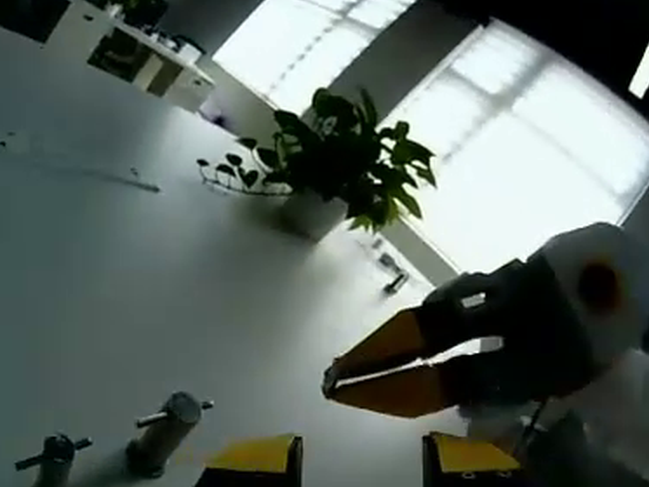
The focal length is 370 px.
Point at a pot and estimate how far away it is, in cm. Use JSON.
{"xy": [310, 216], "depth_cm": 82.0}
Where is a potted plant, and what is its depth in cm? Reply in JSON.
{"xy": [341, 166], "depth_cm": 77.2}
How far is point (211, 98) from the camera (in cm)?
341.4
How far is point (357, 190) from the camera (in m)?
0.772
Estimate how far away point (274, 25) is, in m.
3.253
